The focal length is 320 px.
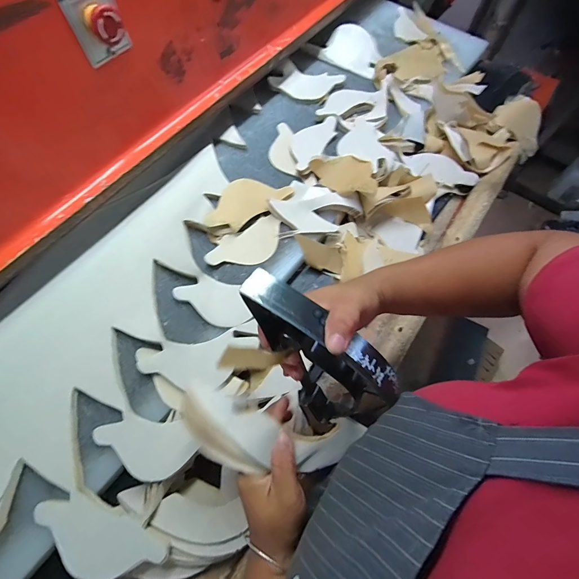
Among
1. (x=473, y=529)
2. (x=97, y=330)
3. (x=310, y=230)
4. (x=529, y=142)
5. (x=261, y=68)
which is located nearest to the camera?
(x=473, y=529)

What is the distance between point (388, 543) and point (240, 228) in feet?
1.525

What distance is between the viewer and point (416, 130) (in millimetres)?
672

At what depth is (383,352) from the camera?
0.464m

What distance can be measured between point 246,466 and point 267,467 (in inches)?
0.77

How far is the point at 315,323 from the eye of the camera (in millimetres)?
277

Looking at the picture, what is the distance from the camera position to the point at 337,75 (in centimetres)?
70.9

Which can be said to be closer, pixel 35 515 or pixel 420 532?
pixel 420 532

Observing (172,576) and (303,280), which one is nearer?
(172,576)

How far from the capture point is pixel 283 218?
56.0 cm

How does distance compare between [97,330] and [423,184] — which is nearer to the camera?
[97,330]

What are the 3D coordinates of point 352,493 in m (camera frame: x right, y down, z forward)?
(0.050, 0.159, 0.250)

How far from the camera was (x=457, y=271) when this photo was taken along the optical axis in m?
0.336

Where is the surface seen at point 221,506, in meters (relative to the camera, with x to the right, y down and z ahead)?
(-0.085, 0.270, 0.398)

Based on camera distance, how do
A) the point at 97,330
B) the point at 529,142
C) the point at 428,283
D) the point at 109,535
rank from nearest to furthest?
the point at 428,283
the point at 109,535
the point at 97,330
the point at 529,142

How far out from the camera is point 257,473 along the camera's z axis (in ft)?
1.005

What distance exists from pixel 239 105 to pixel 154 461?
661 millimetres

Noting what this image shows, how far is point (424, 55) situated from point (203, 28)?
0.551 meters

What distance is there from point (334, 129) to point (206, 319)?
0.461 m

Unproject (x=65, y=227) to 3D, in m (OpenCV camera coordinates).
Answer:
(-0.325, -0.090, 0.463)

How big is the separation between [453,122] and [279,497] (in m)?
0.734

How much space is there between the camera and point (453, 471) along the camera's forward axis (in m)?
0.202

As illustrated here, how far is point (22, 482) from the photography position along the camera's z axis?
0.398m
